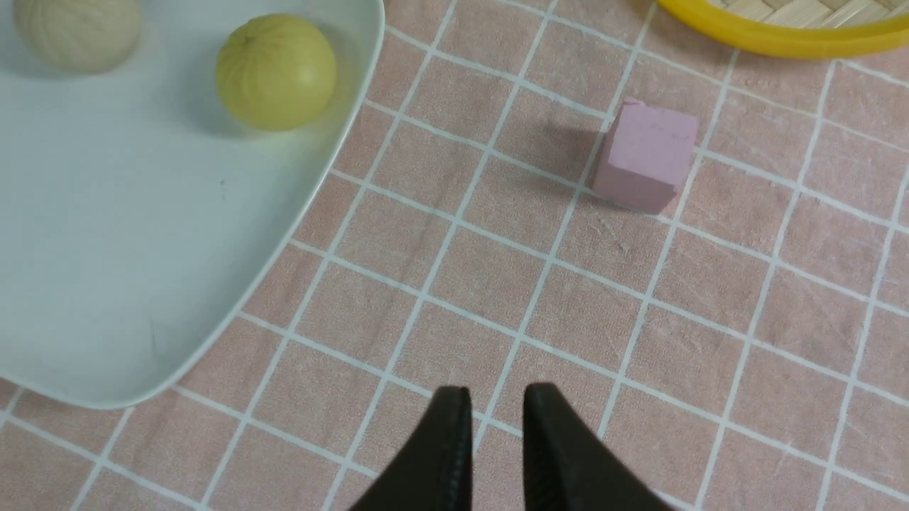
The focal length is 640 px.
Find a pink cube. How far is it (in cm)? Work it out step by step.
Position in the image: (645, 164)
Edge pixels: (632, 208), (661, 108)
Size in pixels = sqrt((661 - 632)^2 + (208 - 108)^2) = 104 px
Physical size: about 4.7 cm
Depth = focal length * physical size / size in pixels = 640 * 4.7 / 104 = 28.9 cm
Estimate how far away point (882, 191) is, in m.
0.31
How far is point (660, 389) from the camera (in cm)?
28.6
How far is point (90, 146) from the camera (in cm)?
31.0
